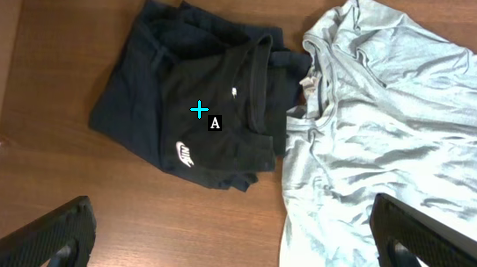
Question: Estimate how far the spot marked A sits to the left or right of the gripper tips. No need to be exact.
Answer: 2 inches left.

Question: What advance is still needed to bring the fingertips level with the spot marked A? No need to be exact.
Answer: 11 inches.

